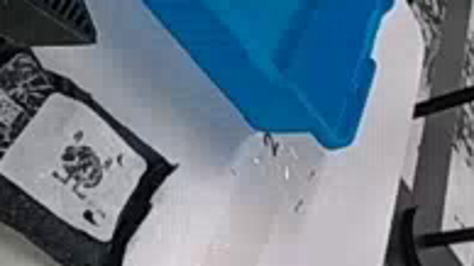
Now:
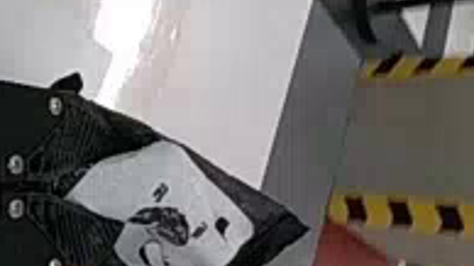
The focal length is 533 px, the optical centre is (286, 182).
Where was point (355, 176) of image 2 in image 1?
out of view
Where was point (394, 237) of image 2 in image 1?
out of view
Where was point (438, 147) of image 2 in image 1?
out of view
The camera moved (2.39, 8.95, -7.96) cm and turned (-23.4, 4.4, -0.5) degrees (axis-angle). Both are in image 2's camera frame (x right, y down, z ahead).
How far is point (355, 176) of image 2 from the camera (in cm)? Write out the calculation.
Same point in image 1: out of view, so can't triangulate
Depth ≈ 214.2 cm
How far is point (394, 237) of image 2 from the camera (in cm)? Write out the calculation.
Same point in image 1: out of view, so can't triangulate
Depth ≈ 225.6 cm
